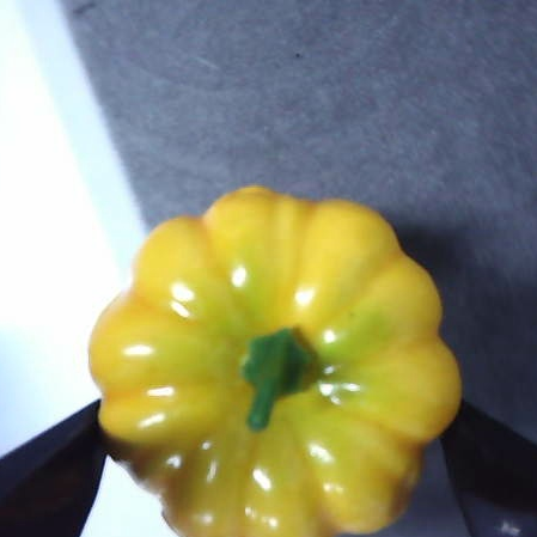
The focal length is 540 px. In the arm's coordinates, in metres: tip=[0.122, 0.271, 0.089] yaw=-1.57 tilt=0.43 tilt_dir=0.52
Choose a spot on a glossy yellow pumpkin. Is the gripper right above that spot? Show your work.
Glossy yellow pumpkin: pixel (274, 373)
Spot straight below the gripper: (278, 414)
Gap right in the image ≈ 0.006 m
Gap up in the image ≈ 0.014 m
Image right, in the arm's axes = (cos(yaw), sin(yaw)) = (cos(-1.57), sin(-1.57)) = (0.001, -1.000)
Image up, in the arm's axes = (-sin(yaw), cos(yaw)) = (1.000, 0.001)
Move = gap right × image right + gap up × image up = 0.006 × (0.001, -1.000) + 0.014 × (1.000, 0.001) = (0.014, -0.006) m
Goal = tip + move = (0.122, 0.271) + (0.014, -0.006) = (0.136, 0.265) m
Distance to move = √(0.014² + (-0.006)²) = 0.015 m
Lined up (within 0.02 m)? 0.015 < 0.02, so yes
